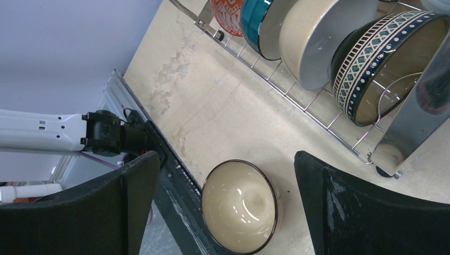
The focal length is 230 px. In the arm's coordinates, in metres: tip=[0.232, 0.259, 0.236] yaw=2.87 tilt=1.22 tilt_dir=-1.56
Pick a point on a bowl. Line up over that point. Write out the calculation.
Bowl: pixel (241, 205)
Going straight down, the gripper lands at: (323, 170)
Error right in the picture: about -0.138 m
Error up in the picture: about -0.053 m
Picture right, in the arm's axes = (cos(yaw), sin(yaw)) = (cos(2.87), sin(2.87)) = (-0.963, 0.268)
Picture up, in the arm's axes = (-sin(yaw), cos(yaw)) = (-0.268, -0.963)
Move = error right * picture right + error up * picture up = -0.138 * (-0.963, 0.268) + (-0.053) * (-0.268, -0.963) = (0.147, 0.014) m
Goal = tip + move = (0.232, 0.259) + (0.147, 0.014) = (0.379, 0.273) m
Distance to move = sqrt(0.147^2 + 0.014^2) = 0.148 m
Lined up before the move (within 0.02 m)? 0.148 >= 0.02, so no
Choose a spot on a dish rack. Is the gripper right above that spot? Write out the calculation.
Dish rack: pixel (314, 103)
Going straight down, the gripper lands at: (323, 170)
Error right in the picture: about -0.003 m
Error up in the picture: about 0.100 m
Picture right, in the arm's axes = (cos(yaw), sin(yaw)) = (cos(2.87), sin(2.87)) = (-0.963, 0.268)
Picture up, in the arm's axes = (-sin(yaw), cos(yaw)) = (-0.268, -0.963)
Move = error right * picture right + error up * picture up = -0.003 * (-0.963, 0.268) + 0.100 * (-0.268, -0.963) = (-0.024, -0.097) m
Goal = tip + move = (0.232, 0.259) + (-0.024, -0.097) = (0.208, 0.162) m
Distance to move = sqrt((-0.024)^2 + (-0.097)^2) = 0.100 m
Lined up (within 0.02 m)? 0.100 >= 0.02, so no
